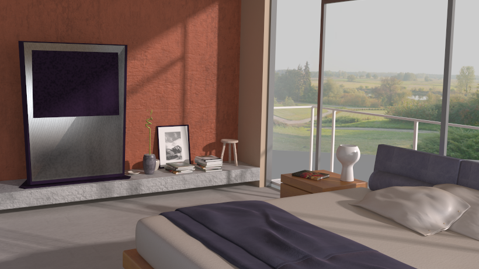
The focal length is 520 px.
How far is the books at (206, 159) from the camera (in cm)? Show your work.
Edges: (194, 160), (221, 159)
Real span ≈ 35.2 cm
Span in the image = √((221 - 194)² + (160 - 159)²) = 27 px
Depth = focal length · real span / span in the image = 520 · 35.2 / 27 = 677.9 cm
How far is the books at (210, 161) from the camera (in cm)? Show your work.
Edges: (194, 161), (222, 162)
Real span ≈ 36.9 cm
Span in the image = √((222 - 194)² + (162 - 161)²) = 28 px
Depth = focal length · real span / span in the image = 520 · 36.9 / 28 = 685.3 cm
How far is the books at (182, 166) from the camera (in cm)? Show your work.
Edges: (166, 166), (194, 165)
Real span ≈ 35.7 cm
Span in the image = √((194 - 166)² + (166 - 165)²) = 28 px
Depth = focal length · real span / span in the image = 520 · 35.7 / 28 = 663.0 cm
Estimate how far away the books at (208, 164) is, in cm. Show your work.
Edges: (197, 164), (222, 162)
Real span ≈ 32.8 cm
Span in the image = √((222 - 197)² + (164 - 162)²) = 25 px
Depth = focal length · real span / span in the image = 520 · 32.8 / 25 = 682.2 cm
